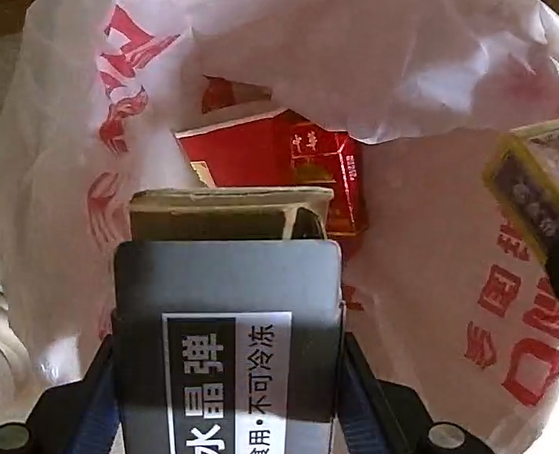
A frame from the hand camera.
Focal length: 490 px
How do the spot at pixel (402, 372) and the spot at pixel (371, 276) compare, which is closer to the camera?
The spot at pixel (402, 372).
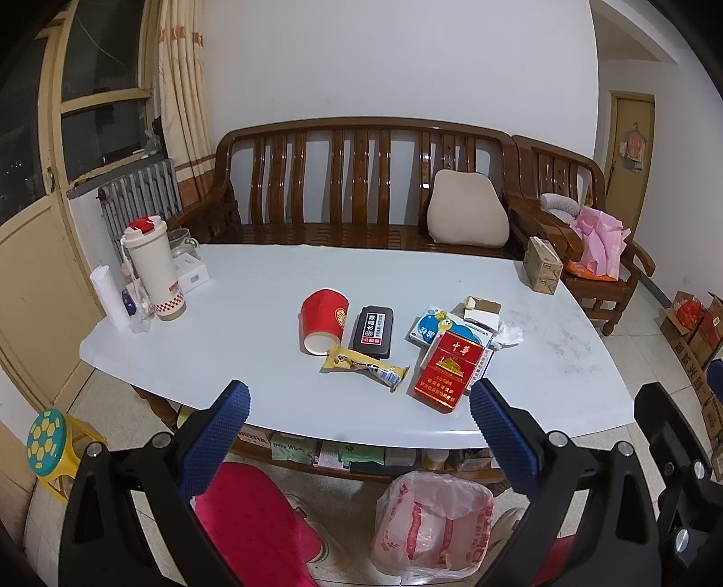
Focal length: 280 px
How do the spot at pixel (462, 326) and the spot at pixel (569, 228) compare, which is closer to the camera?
The spot at pixel (462, 326).
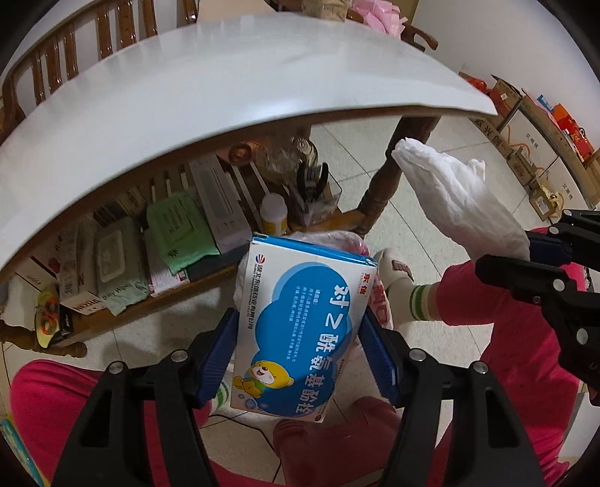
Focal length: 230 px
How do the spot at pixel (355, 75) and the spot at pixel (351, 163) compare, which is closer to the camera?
The spot at pixel (355, 75).
